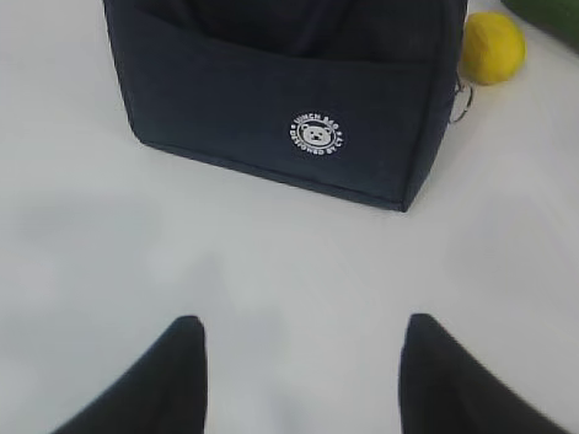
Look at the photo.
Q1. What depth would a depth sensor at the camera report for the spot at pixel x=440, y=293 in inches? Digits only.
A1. 15.4

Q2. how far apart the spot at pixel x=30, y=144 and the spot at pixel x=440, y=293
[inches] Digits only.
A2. 12.9

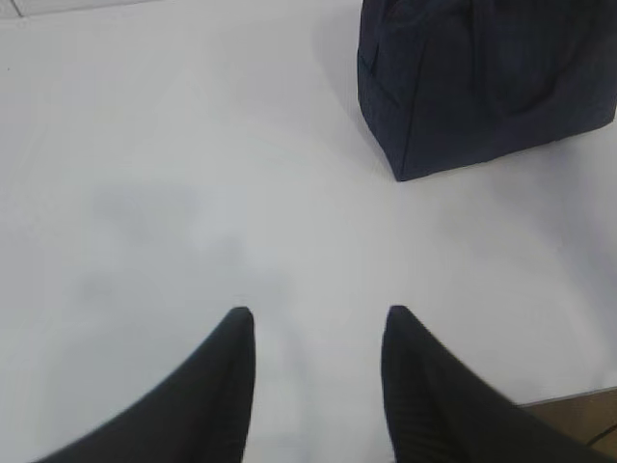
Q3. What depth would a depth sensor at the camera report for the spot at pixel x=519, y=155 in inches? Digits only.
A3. 18.1

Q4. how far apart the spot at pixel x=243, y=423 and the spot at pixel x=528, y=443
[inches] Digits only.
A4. 2.5

